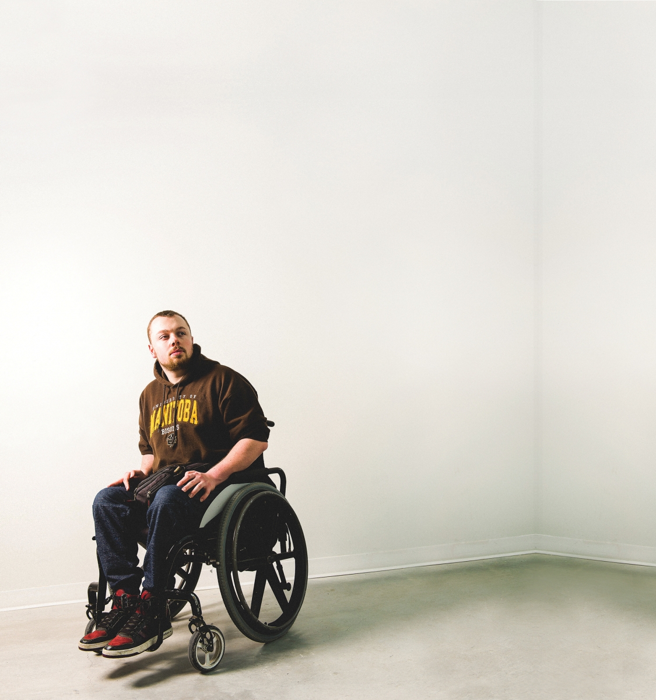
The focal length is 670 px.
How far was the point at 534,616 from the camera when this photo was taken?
8.52ft

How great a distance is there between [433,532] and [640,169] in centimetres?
210

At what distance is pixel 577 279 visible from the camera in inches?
139

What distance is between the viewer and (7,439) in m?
2.97

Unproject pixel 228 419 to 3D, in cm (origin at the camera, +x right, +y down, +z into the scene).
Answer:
(-35, 24, 236)

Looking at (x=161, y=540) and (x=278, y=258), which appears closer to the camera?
(x=161, y=540)

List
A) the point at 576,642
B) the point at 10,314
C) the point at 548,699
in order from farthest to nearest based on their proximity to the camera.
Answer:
the point at 10,314 → the point at 576,642 → the point at 548,699

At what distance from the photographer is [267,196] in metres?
3.29

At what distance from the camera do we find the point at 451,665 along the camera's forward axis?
2.14 m

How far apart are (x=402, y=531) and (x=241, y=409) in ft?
4.77

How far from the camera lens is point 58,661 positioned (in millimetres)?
2289

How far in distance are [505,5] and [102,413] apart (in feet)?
9.88

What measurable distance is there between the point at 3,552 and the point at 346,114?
2.62 metres

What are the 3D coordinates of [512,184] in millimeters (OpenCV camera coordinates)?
(1008, -908, 3670)

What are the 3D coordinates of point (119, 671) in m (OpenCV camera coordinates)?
(-0.67, 1.03, 2.14)

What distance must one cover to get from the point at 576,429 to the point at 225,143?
2307 mm

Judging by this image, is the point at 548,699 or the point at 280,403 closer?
the point at 548,699

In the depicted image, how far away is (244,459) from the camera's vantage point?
2303mm

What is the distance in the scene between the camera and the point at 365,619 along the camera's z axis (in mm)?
2596

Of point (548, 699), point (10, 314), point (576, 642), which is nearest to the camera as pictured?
point (548, 699)

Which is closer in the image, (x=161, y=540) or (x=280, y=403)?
(x=161, y=540)

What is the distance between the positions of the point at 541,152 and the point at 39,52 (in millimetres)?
2574

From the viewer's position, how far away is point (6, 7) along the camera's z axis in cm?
300
